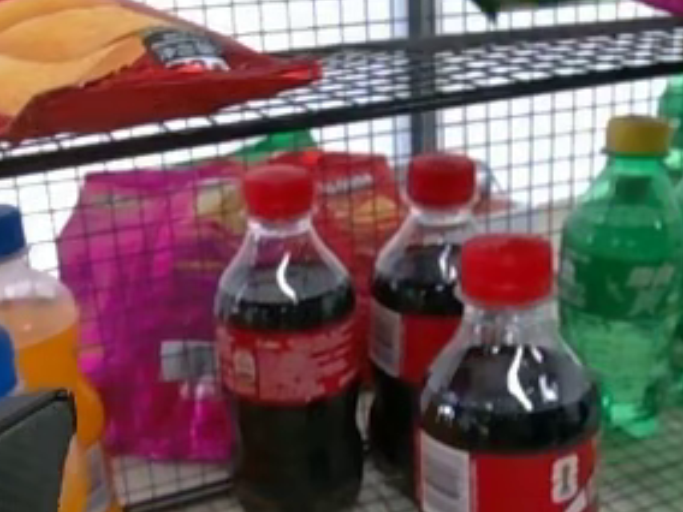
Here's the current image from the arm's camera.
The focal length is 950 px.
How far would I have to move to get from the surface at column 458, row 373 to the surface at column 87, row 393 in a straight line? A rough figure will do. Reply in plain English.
My estimate is 15 cm.
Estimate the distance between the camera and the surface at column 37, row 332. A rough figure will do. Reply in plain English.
It's roughly 32 cm from the lens.
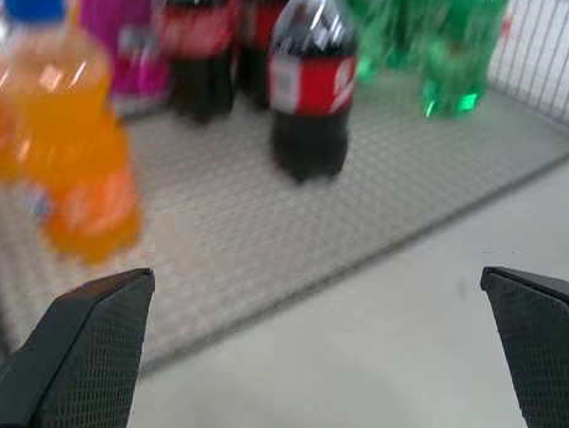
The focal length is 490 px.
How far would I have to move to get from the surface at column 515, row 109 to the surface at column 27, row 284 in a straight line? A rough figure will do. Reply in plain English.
My estimate is 44 cm.
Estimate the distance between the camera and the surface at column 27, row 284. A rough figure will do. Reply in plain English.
It's roughly 29 cm from the lens.
